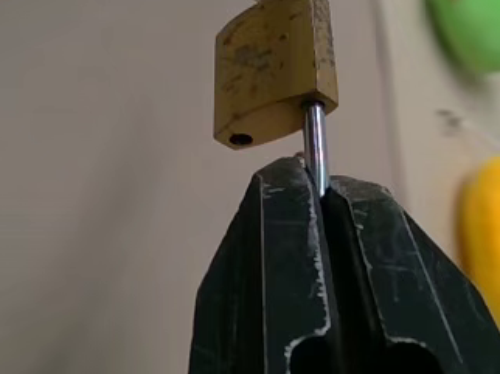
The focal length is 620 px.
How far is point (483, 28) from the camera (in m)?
0.331
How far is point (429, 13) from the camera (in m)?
0.341
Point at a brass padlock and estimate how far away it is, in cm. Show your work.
Pixel: (274, 51)
Edge pixels: (216, 43), (331, 43)
Size in pixels = 331 - 216 = 115 px
Actual size ~ 2.2 cm
Distance from the camera = focal length * actual size / size in pixels = 620 * 2.2 / 115 = 11.9 cm
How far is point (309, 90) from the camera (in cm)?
10.4
